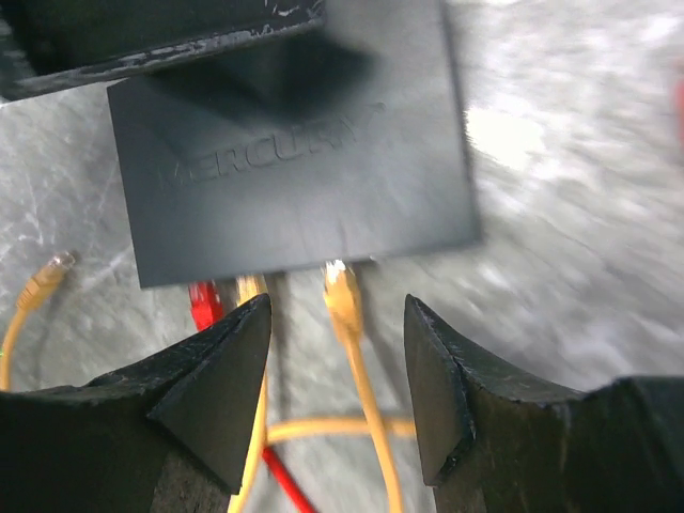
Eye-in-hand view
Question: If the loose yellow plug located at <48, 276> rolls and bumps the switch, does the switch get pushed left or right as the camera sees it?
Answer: Right.

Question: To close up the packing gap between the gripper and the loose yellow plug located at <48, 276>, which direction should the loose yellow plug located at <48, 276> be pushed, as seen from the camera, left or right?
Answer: Right.

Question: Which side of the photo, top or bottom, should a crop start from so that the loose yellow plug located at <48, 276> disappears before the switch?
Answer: Bottom.

